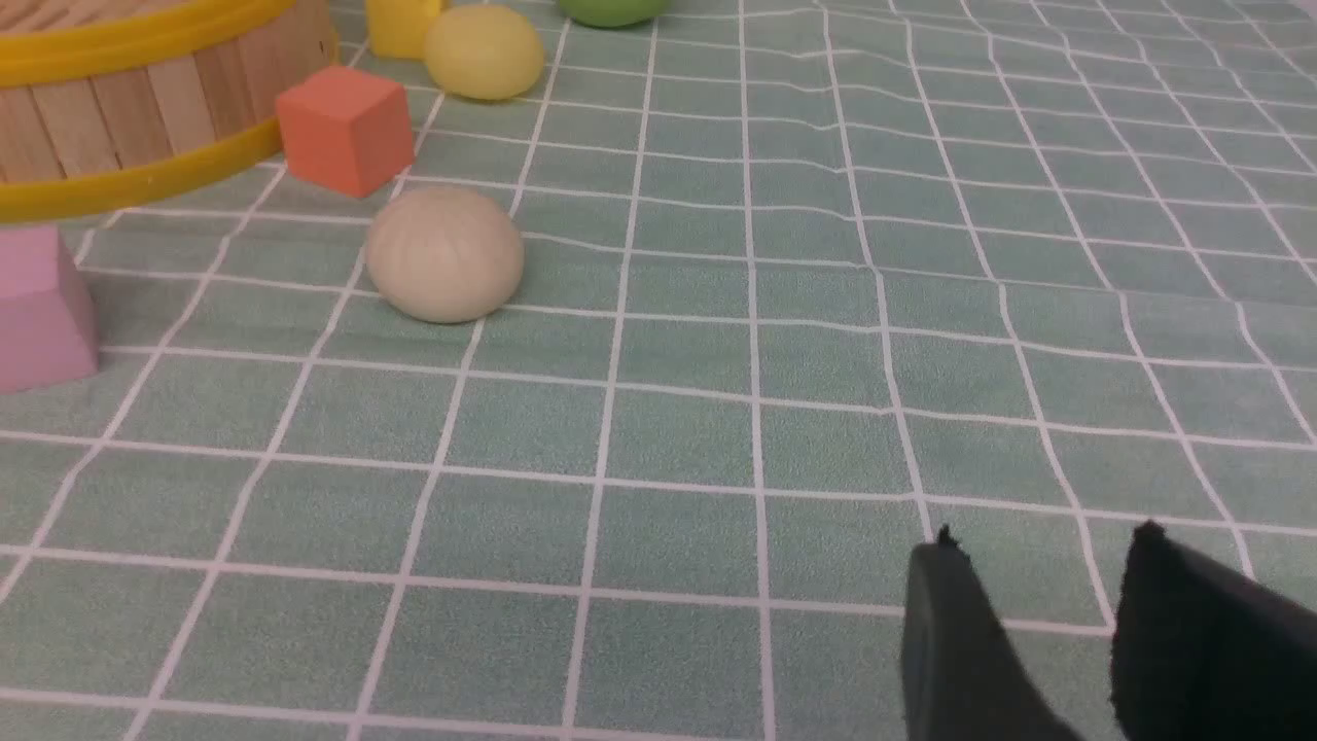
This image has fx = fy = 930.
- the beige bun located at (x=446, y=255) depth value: 30cm
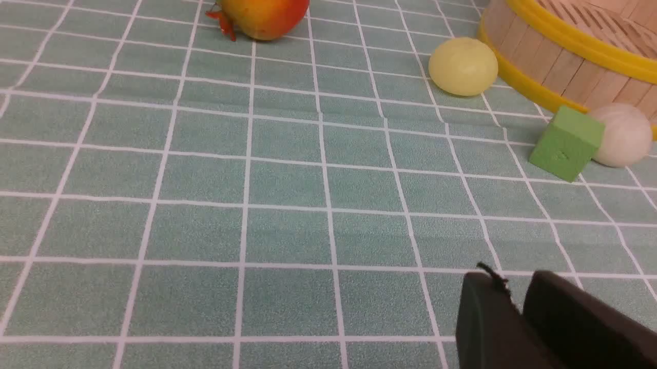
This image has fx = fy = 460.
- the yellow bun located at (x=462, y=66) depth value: 37cm
